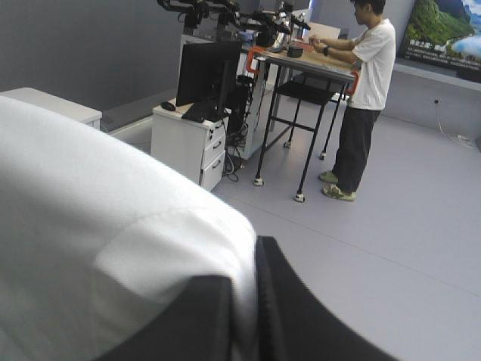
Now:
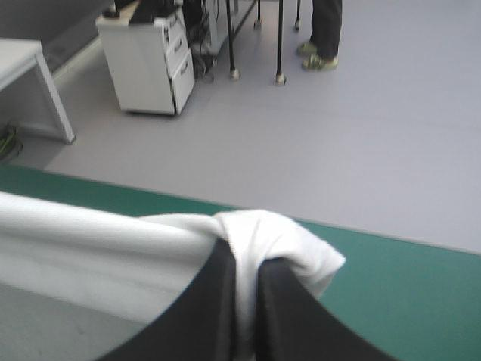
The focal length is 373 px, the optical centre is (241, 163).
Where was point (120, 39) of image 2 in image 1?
[170, 127]
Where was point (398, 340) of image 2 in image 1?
out of view
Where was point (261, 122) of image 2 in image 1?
[274, 232]
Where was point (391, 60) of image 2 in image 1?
[405, 208]
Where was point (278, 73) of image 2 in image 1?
[299, 192]
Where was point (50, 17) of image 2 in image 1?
[112, 92]
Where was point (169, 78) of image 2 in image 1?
[202, 168]
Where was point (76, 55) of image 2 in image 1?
[121, 128]
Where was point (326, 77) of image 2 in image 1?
[342, 207]
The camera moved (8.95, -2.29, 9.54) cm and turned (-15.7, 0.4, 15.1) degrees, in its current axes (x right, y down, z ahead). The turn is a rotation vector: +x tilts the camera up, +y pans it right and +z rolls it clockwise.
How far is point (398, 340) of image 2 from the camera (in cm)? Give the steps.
In image 1: out of view, so can't triangulate
Depth by eye ~ 59.4 cm
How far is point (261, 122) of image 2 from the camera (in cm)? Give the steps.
In image 1: (274, 232)
Lens distortion: small
Without the rotation = (274, 232) rotated by (15.7, -0.4, -15.1) degrees = (274, 120)
Parallax in x = 274 - 261 = 13 px
Pixels from centre = 274 - 241 = 33 px
Depth = (focal length * move right - pixels from centre * move ahead) / parallax = (373 * 8.95 - 33 * 9.54) / 13 = (3338.35 - 314.82) / 13 = 3023.53 / 13 = 232.6 cm
